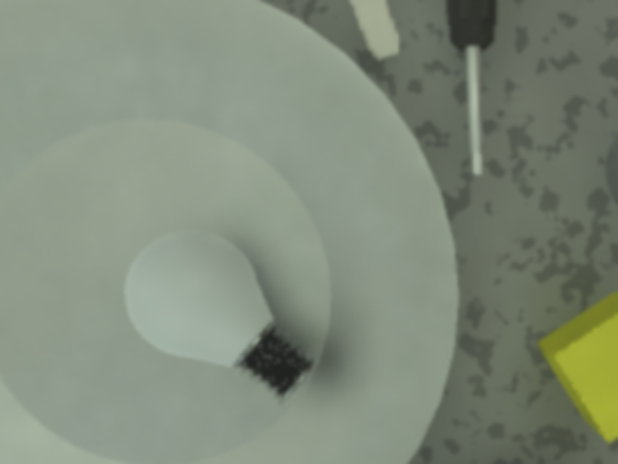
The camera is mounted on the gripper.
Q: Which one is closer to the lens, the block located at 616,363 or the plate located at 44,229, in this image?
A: the block
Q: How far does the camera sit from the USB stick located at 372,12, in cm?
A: 36.7 cm
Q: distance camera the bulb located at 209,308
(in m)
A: 0.327 m
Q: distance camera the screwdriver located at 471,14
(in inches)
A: 13.8 in
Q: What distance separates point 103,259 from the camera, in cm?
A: 38.3 cm
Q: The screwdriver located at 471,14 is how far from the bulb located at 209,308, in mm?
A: 165 mm
